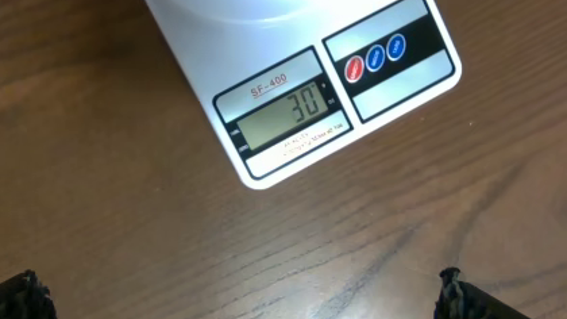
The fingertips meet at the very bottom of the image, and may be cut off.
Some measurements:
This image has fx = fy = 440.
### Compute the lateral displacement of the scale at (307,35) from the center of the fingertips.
35mm to the right, approximately.

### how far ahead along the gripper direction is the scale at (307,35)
About 187mm, forward only.

